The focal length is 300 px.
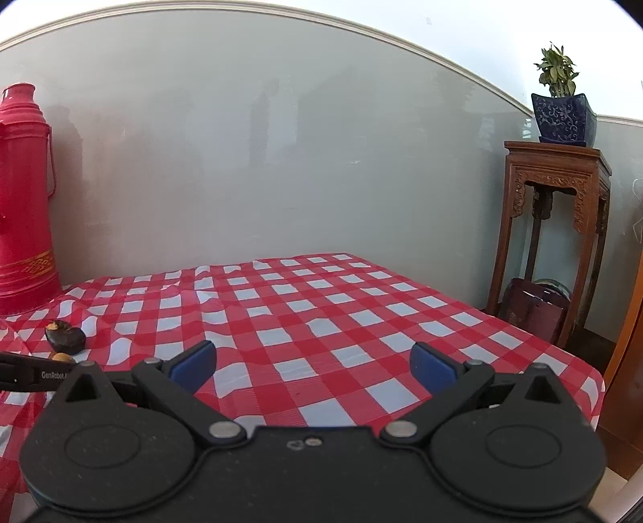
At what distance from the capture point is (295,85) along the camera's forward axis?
51.8 centimetres

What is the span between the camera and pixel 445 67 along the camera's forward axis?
64.9 cm

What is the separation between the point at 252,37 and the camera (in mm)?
450

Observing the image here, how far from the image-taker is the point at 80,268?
0.435m

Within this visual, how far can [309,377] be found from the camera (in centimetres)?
23.7

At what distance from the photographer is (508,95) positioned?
2.552ft

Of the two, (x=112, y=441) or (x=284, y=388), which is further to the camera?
(x=284, y=388)

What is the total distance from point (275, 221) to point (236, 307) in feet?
0.871

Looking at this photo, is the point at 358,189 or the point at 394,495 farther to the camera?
the point at 358,189

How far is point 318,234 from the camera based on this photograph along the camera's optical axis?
0.626 metres

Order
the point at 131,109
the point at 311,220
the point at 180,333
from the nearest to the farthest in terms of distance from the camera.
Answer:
1. the point at 180,333
2. the point at 131,109
3. the point at 311,220

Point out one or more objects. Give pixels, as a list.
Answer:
- yellow fruit (61,355)
- potted plant (563,117)
- carved wooden stand (587,225)

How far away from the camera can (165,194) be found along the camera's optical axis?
1.571 ft

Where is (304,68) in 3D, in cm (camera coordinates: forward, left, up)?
(51.4, 1.9, 42.1)

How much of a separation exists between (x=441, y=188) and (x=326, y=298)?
54.1 centimetres

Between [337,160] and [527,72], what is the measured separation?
3.613ft

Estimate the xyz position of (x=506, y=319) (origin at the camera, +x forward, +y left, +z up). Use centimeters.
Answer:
(77.6, -59.2, -14.3)

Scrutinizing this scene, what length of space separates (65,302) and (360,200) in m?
0.600
